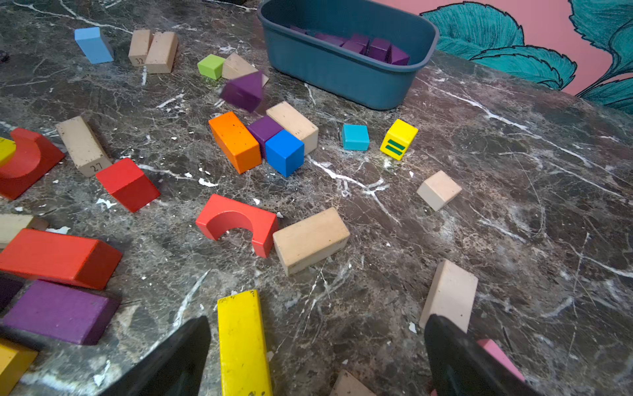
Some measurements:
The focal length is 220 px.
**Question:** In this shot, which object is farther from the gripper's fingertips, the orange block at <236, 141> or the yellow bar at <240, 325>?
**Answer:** the orange block

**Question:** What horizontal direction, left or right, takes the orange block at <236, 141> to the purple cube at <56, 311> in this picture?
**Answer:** left

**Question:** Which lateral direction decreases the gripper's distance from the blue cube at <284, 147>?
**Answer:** left

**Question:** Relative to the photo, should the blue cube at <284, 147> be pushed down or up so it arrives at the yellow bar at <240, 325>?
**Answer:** down

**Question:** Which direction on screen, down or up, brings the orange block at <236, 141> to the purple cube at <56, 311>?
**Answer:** down

